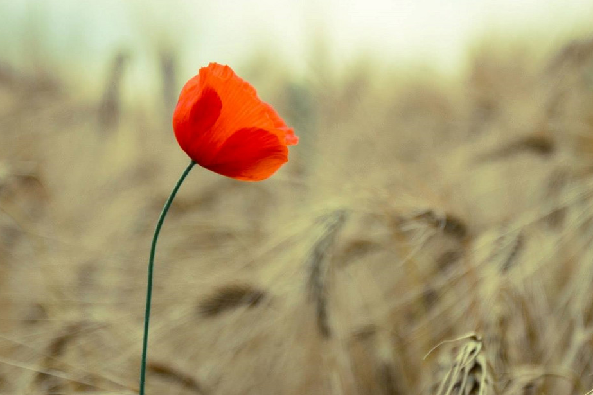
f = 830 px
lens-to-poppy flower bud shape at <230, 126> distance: 33.8 cm
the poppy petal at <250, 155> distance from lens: 34.5 cm
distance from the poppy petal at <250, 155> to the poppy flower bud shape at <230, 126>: 1.5 cm
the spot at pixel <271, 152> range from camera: 34.5 cm
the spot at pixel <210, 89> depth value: 33.5 cm
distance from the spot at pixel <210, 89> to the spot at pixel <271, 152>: 3.5 cm
